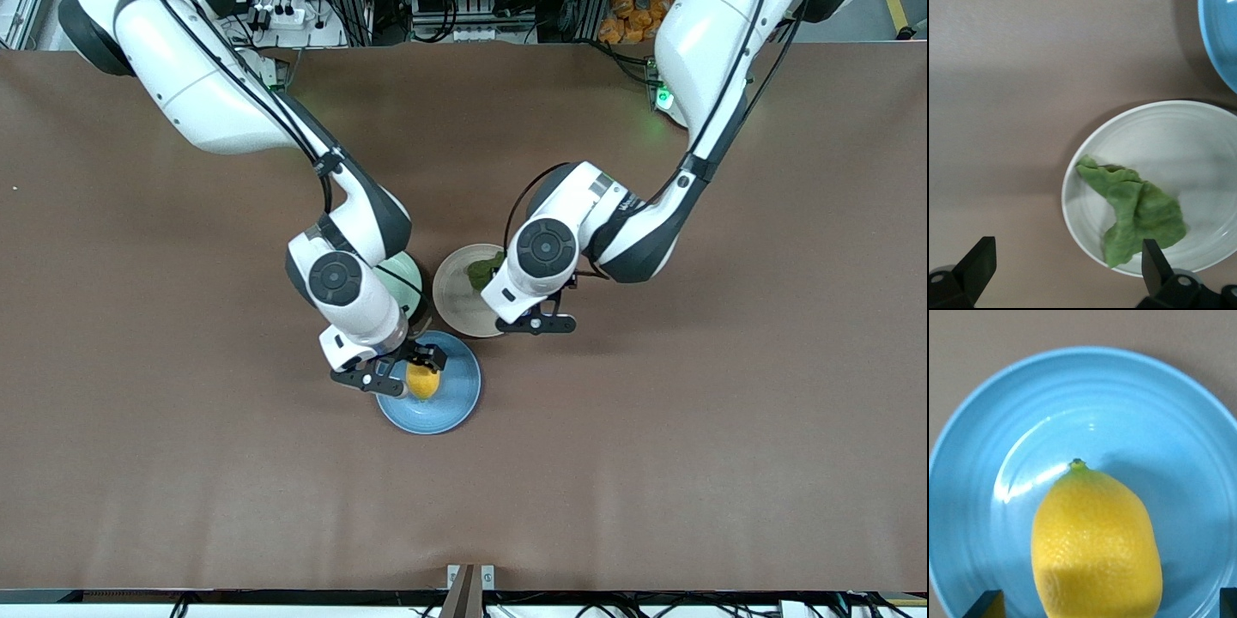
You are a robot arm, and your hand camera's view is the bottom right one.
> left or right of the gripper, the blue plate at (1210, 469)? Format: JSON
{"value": "right"}
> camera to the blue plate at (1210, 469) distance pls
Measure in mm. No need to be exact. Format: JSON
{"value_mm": 189}
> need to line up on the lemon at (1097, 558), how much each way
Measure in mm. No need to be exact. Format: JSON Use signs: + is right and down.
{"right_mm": -6, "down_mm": -21}
